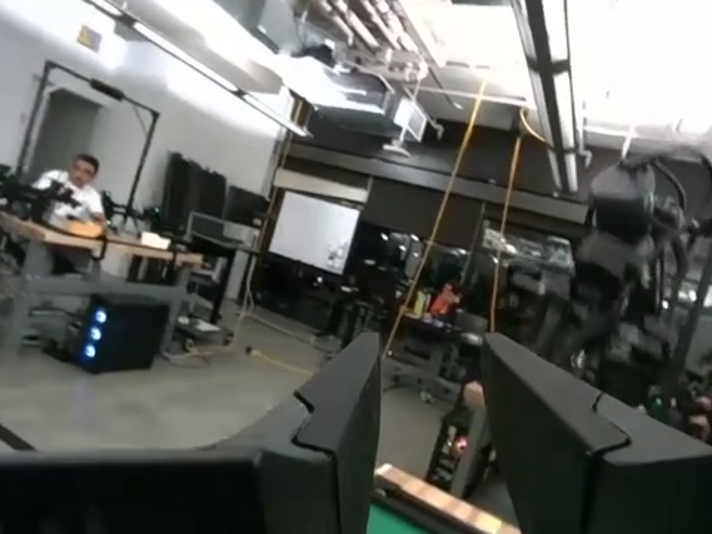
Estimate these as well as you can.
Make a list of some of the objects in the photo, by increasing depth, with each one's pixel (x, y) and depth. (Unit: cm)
1. wooden workbench: [387, 476], 96.0 cm
2. orange object: [92, 230], 299.7 cm
3. black computer tower: [116, 333], 304.9 cm
4. orange object: [441, 306], 445.6 cm
5. white projection screen: [313, 232], 583.4 cm

